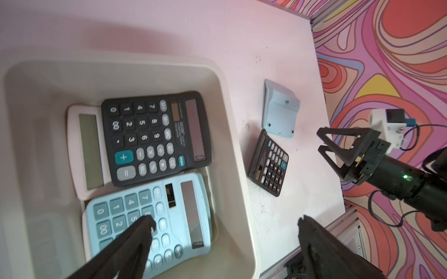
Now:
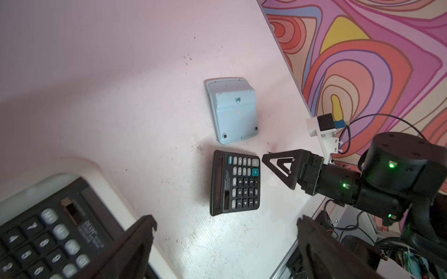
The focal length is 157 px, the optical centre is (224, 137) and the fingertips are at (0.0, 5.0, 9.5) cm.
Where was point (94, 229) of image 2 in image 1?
[183, 130]
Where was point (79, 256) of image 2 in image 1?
[169, 142]
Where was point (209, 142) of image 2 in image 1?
[256, 124]
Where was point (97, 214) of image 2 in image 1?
[188, 120]
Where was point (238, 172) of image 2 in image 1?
[272, 157]
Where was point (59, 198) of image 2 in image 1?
[172, 98]
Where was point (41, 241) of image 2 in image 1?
[153, 118]
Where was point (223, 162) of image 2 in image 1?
[265, 142]
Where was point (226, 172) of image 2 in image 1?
[264, 151]
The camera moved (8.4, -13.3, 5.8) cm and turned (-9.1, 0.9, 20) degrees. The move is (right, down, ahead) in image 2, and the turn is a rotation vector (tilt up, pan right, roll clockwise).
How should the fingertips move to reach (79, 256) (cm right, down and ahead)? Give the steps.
Match in image 1: (169, 142)
Lens distortion: small
Without the rotation = (169, 142) rotated by (9.1, -0.9, -20) degrees = (167, 137)
Disparity in y = 137 - 256 = -119 px
Pixels from centre = 137 - 137 = 0 px
Depth = (focal length * move down - pixels from centre * move ahead) / disparity = (157 * (-13.3) - 0 * 5.8) / (-119) = (-2088.1 - 0) / (-119) = -2088.1 / (-119) = 17.5 cm
Right of the camera ~ -16.3 cm
Down from the camera ~ 12.5 cm
From the fingertips = (right, down, depth) - fingertips = (-16.3, 12.5, 17.5) - (0.0, 5.0, 9.5) = (-16.3, 7.5, 8.0) cm
Between the fingers? no
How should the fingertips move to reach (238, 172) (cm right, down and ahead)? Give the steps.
Match in image 1: (272, 157)
Lens distortion: small
Without the rotation = (272, 157) rotated by (9.1, -0.9, -20) degrees = (269, 115)
Disparity in y = 115 - 172 = -57 px
Pixels from centre = 115 - 137 = -22 px
Depth = (focal length * move down - pixels from centre * move ahead) / disparity = (157 * (-13.3) - (-22) * 5.8) / (-57) = (-2088.1 - (-127.6)) / (-57) = -1960.5 / (-57) = 34.4 cm
Right of the camera ~ 3.2 cm
Down from the camera ~ 7.4 cm
From the fingertips = (right, down, depth) - fingertips = (3.2, 7.4, 34.4) - (0.0, 5.0, 9.5) = (3.2, 2.4, 24.9) cm
Between the fingers? no
